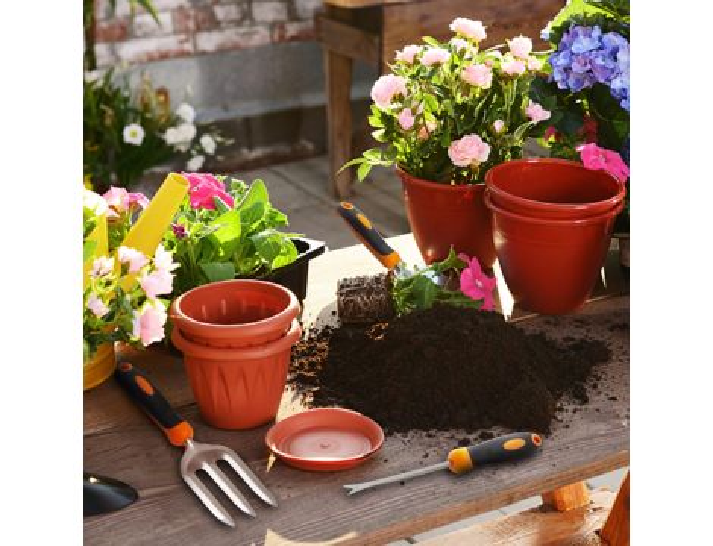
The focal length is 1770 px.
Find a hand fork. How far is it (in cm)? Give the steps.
Pixel: (194, 449)
Endpoints: (117, 367), (255, 514)
Size in the image = √((255 - 117)² + (514 - 367)²) = 202 px
Physical size ≈ 23.3 cm
Depth = focal length · physical size / size in the image = 1770 · 23.3 / 202 = 204.2 cm
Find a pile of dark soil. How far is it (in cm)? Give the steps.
Pixel: (445, 372)
Endpoints: (293, 369), (606, 360)
Size in the image = √((606 - 293)² + (369 - 360)²) = 313 px
Physical size ≈ 37.6 cm
Depth = focal length · physical size / size in the image = 1770 · 37.6 / 313 = 212.6 cm
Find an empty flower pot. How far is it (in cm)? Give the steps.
Pixel: (552, 188)
Endpoints: (486, 182), (624, 194)
Size in the image = √((624 - 486)² + (194 - 182)²) = 139 px
Physical size ≈ 18.8 cm
Depth = focal length · physical size / size in the image = 1770 · 18.8 / 139 = 239.4 cm
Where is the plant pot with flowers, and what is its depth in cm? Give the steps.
Pixel: (454, 132)
Endpoints: (430, 263), (472, 20)
Size in the image = √((472 - 430)² + (263 - 20)²) = 247 px
Physical size ≈ 33.9 cm
Depth = focal length · physical size / size in the image = 1770 · 33.9 / 247 = 242.9 cm
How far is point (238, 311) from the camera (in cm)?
210.5
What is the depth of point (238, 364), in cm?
202.9
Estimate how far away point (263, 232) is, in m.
2.261
